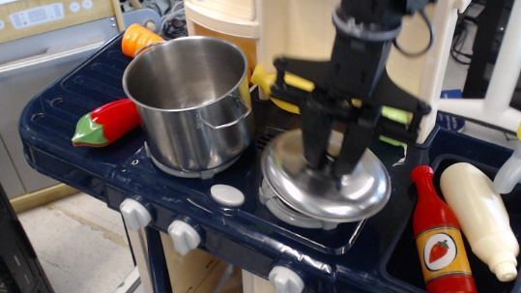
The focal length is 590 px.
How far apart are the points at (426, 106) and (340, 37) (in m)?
0.071
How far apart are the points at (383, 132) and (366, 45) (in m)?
0.069
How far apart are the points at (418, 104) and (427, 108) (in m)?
0.006
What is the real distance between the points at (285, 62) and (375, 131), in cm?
7.2
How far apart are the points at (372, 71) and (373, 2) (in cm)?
4.2
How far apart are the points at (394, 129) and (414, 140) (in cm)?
1.4
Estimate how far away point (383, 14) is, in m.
0.312
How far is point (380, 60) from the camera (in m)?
0.336
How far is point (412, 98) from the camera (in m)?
0.365
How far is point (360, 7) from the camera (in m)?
0.319
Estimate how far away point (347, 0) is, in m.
0.322
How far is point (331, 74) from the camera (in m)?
0.352
